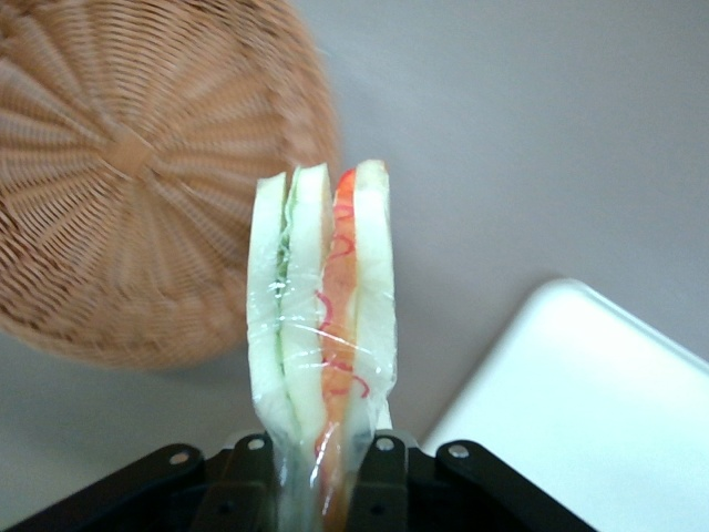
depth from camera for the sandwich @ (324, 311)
From the viewpoint of this photo, the sandwich @ (324, 311) is 120 mm away.

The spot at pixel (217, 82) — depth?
The estimated depth of the spot at pixel (217, 82) from the camera is 303 mm.

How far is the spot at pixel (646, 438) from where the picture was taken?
The spot at pixel (646, 438) lies at roughly 396 mm from the camera.

